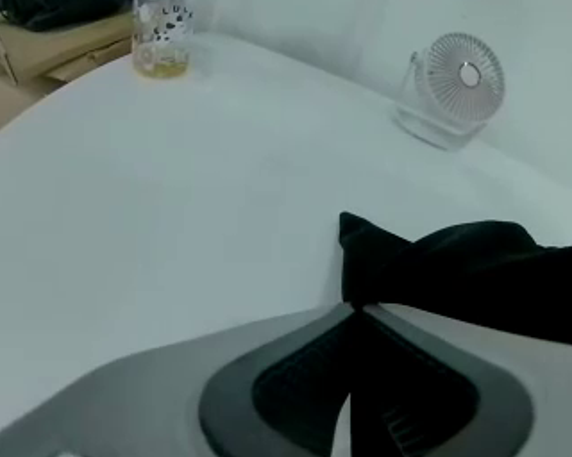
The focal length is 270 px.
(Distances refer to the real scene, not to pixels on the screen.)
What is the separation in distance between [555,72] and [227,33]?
0.749 meters

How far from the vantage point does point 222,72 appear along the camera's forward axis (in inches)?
13.72

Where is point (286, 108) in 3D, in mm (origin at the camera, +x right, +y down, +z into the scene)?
(-4, -155, 332)

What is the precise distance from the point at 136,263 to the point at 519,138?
806mm

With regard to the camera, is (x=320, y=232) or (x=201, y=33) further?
(x=201, y=33)

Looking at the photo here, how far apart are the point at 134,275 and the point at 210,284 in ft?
0.158

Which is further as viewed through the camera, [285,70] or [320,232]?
[285,70]

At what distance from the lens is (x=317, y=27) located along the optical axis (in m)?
0.424

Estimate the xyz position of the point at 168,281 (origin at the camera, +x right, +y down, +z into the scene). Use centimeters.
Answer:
(-7.5, 3.5, 17.9)

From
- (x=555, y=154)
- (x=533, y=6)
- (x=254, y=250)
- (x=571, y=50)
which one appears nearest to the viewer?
(x=254, y=250)

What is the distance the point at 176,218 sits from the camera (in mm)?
206

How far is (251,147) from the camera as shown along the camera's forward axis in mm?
272

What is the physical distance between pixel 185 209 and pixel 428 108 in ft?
1.112

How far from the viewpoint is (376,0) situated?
0.360m

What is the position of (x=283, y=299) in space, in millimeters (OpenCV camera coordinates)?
(-3, 48, 189)

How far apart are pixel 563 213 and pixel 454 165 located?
0.996 feet

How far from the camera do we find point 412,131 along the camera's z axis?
1.225ft

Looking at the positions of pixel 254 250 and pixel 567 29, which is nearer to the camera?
pixel 254 250

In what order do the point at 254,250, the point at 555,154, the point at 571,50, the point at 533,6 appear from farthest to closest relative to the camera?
the point at 555,154
the point at 571,50
the point at 533,6
the point at 254,250

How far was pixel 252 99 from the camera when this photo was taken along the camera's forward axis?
0.326 metres

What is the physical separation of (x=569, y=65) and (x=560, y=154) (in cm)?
29.7

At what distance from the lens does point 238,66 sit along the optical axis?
37.0cm

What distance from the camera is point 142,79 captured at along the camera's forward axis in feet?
0.965
